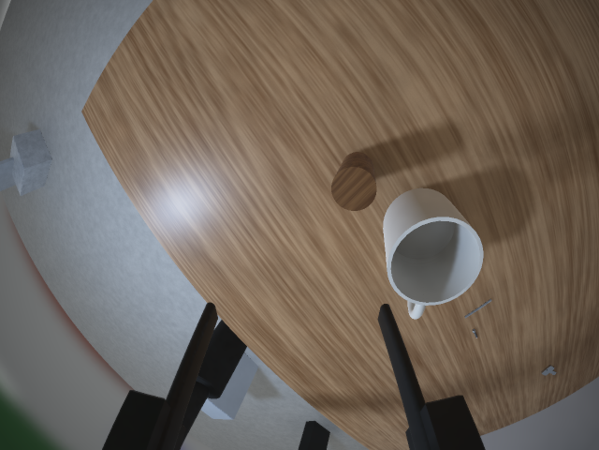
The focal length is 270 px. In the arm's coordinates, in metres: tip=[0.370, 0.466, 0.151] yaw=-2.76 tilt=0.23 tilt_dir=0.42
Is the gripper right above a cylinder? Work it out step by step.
Cylinder: at (355, 183)
Where the gripper would land: (334, 211)
Offset right in the picture ≈ 0.020 m
Offset up in the picture ≈ 0.049 m
Picture right, in the arm's axes = (cos(yaw), sin(yaw)) = (cos(-2.76), sin(-2.76)) = (-0.928, -0.372)
Picture up, in the arm's axes = (-sin(yaw), cos(yaw)) = (0.372, -0.928)
Move = offset right × picture right + offset up × picture up = 0.020 × (-0.928, -0.372) + 0.049 × (0.372, -0.928) = (0.000, -0.053) m
Target = tip + move = (0.370, 0.466) + (0.000, -0.053) = (0.370, 0.413) m
Length of the move = √(0.000² + (-0.053)²) = 0.053 m
Lined up (within 0.02 m)? 0.053 ≥ 0.02, so no
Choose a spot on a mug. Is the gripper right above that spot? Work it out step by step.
Mug: at (430, 249)
Where the gripper would land: (334, 211)
Offset right in the picture ≈ 0.101 m
Offset up in the picture ≈ -0.030 m
Picture right, in the arm's axes = (cos(yaw), sin(yaw)) = (cos(-2.76), sin(-2.76)) = (-0.928, -0.372)
Picture up, in the arm's axes = (-sin(yaw), cos(yaw)) = (0.372, -0.928)
Move = offset right × picture right + offset up × picture up = 0.101 × (-0.928, -0.372) + (-0.030) × (0.372, -0.928) = (-0.105, -0.010) m
Target = tip + move = (0.370, 0.466) + (-0.105, -0.010) = (0.265, 0.456) m
Length of the move = √((-0.105)² + (-0.010)²) = 0.105 m
Lined up (within 0.02 m)? 0.105 ≥ 0.02, so no
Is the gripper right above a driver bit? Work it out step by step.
Driver bit: at (477, 308)
Where the gripper would land: (334, 211)
Offset right in the picture ≈ 0.185 m
Offset up in the picture ≈ -0.105 m
Picture right, in the arm's axes = (cos(yaw), sin(yaw)) = (cos(-2.76), sin(-2.76)) = (-0.928, -0.372)
Picture up, in the arm's axes = (-sin(yaw), cos(yaw)) = (0.372, -0.928)
Move = offset right × picture right + offset up × picture up = 0.185 × (-0.928, -0.372) + (-0.105) × (0.372, -0.928) = (-0.211, 0.029) m
Target = tip + move = (0.370, 0.466) + (-0.211, 0.029) = (0.159, 0.495) m
Length of the move = √((-0.211)² + 0.029²) = 0.213 m
Lined up (within 0.02 m)? 0.213 ≥ 0.02, so no
